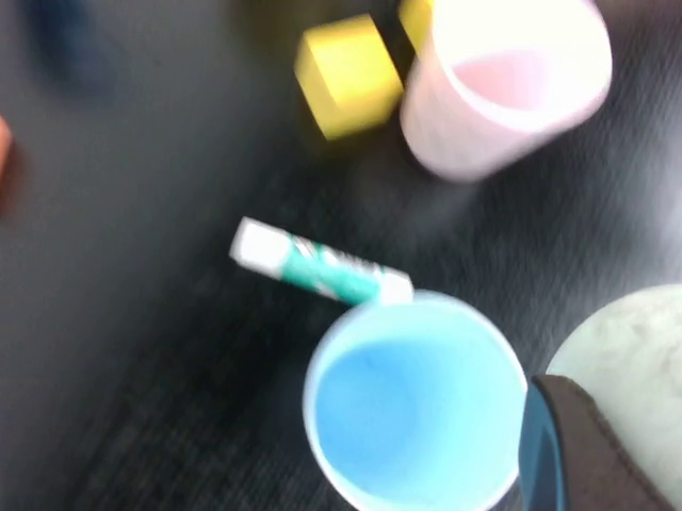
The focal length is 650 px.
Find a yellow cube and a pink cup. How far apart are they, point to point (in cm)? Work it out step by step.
Yellow cube: pixel (346, 75), depth ≈ 31.0 cm
Pink cup: pixel (507, 73), depth ≈ 32.5 cm
Gap in the image plane ≈ 8.0 cm
Depth gap = 32.5 - 31.0 = 1.5 cm
Straight-line distance = √(gap in the image plane² + depth gap²) = √(8.0² + 1.5²) = 8.1 cm
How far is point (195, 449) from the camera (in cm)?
28.3
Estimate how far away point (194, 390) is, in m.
0.29
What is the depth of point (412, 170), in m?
0.34
